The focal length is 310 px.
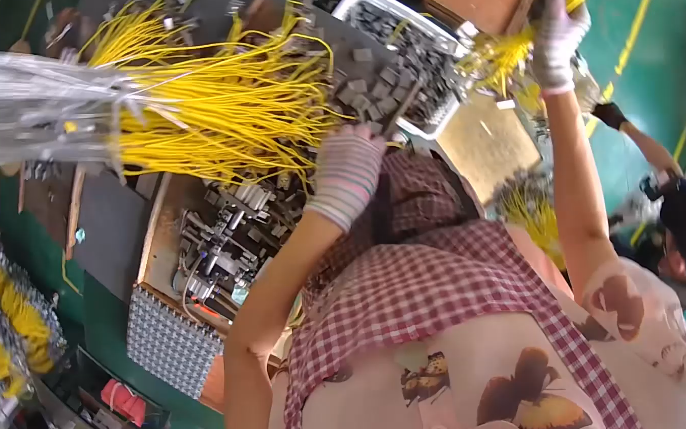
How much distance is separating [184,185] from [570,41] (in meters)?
0.807

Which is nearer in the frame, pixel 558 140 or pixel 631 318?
pixel 631 318

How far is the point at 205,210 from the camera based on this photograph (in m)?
0.684

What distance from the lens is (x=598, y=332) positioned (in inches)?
6.43

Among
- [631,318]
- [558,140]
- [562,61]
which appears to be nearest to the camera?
[631,318]

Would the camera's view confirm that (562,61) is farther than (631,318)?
Yes

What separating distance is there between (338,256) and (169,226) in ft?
1.700

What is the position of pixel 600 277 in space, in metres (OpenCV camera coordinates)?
(0.210, 0.053, 0.188)

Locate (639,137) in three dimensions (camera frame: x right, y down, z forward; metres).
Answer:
(0.954, -0.254, 0.644)

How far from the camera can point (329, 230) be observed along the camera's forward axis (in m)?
0.374

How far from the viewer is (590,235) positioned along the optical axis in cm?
27.7

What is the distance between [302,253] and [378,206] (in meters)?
0.131

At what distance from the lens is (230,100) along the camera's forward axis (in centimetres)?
38.1

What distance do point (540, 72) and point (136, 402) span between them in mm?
3551

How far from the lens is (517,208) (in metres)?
1.070

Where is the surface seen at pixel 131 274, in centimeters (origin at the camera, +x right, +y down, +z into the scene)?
(-67.4, 18.6, 81.2)

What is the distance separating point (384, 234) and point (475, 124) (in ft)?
3.670

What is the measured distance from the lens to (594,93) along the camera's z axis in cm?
121.0

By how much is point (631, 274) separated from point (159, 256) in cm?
93.6

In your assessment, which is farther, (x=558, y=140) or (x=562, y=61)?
(x=558, y=140)

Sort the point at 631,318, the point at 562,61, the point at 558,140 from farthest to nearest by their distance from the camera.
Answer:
the point at 558,140
the point at 562,61
the point at 631,318

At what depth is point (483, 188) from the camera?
1.443 m

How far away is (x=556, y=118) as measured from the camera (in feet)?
0.939
